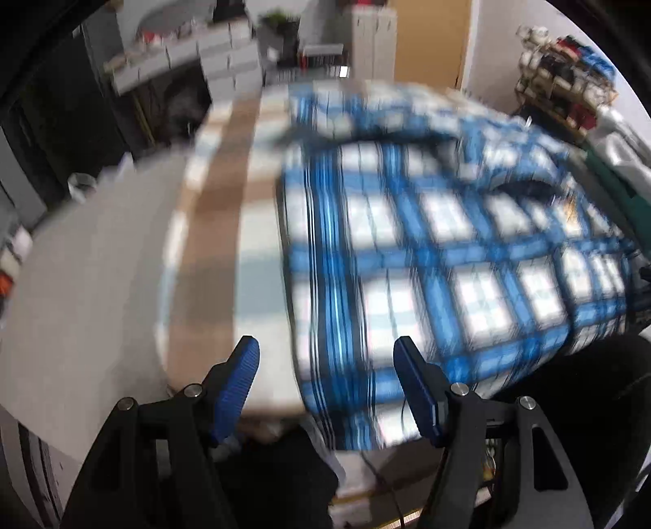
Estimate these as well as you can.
### how far away is the bed seen at (215, 228) from the camera in this shot
Give it in inches. Just the number.
8.5

### Depth of the surface at (185, 112) from the viewer in inches? Just the number.
43.8

### Give me the depth of the surface at (151, 114). Give it in inches. Just the number.
43.4

### How far is the surface at (403, 264) from me, looking through this camera in inches? Just the number.
7.6

### Where along the depth axis is the surface at (508, 111), counting from the camera in inches? Just the number.
45.7

